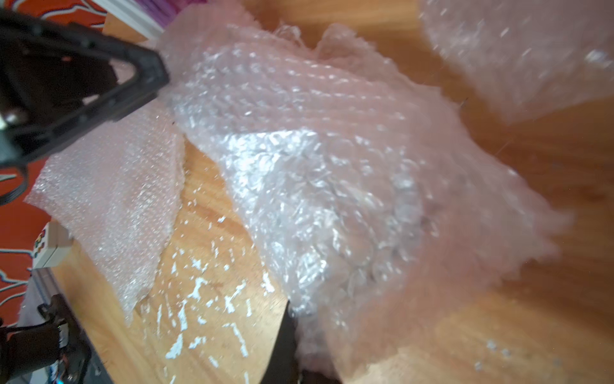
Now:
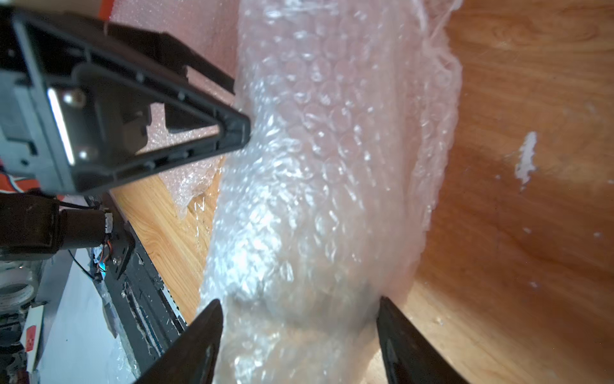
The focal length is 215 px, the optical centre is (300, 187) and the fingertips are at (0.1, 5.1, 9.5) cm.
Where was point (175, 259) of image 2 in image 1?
[127, 366]
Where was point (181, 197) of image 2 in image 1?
[127, 304]
